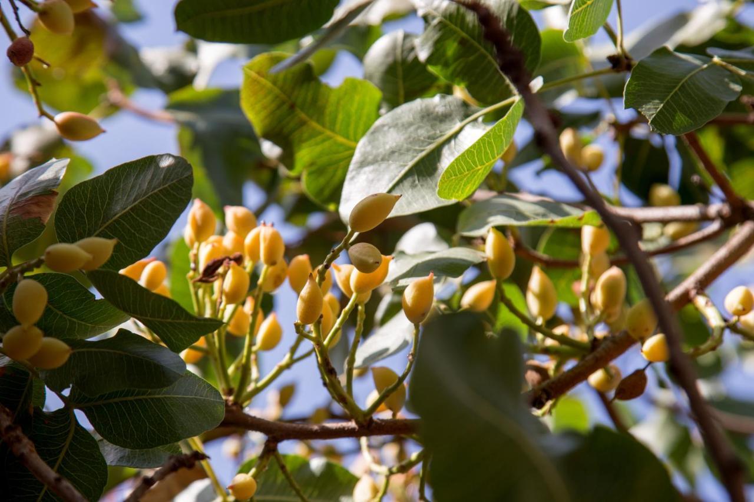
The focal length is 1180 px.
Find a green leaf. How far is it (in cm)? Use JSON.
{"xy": [309, 120], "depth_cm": 51.7}
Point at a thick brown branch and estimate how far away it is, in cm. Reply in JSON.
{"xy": [317, 429], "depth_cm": 41.5}
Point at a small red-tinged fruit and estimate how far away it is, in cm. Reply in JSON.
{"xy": [371, 211], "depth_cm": 37.5}
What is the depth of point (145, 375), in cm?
36.9
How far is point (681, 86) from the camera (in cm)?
42.5
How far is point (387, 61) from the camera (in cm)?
53.6
